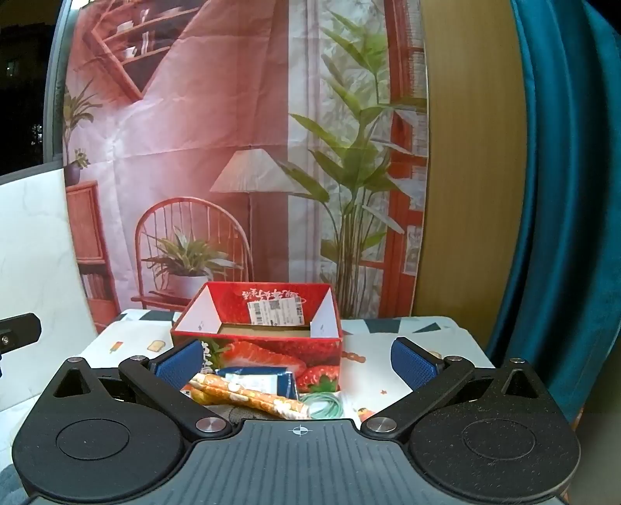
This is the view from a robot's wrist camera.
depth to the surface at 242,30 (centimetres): 61.6
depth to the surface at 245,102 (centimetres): 70.8
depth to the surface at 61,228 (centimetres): 95.7
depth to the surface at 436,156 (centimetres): 70.9
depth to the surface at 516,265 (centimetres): 60.9
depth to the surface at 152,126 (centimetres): 73.7
